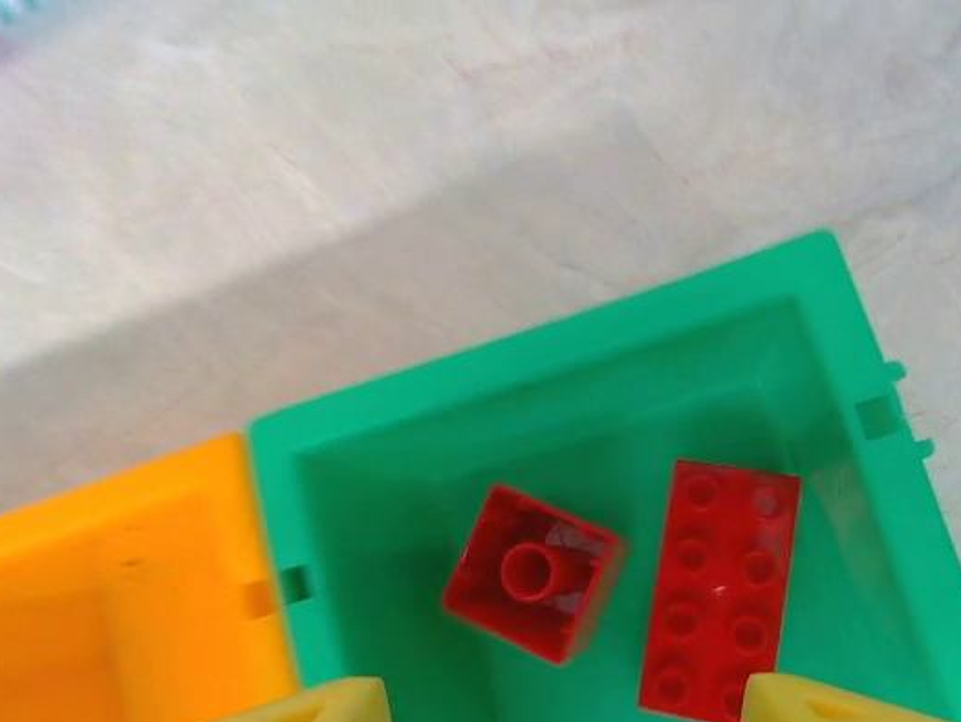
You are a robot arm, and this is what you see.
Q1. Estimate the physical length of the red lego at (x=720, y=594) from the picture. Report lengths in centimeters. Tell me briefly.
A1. I make the red lego at (x=720, y=594) about 6.1 cm.

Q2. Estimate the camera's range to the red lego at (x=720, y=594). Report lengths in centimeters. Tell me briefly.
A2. I'd estimate 17.5 cm.

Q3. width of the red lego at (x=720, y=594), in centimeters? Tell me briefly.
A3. It's about 3.1 cm across.

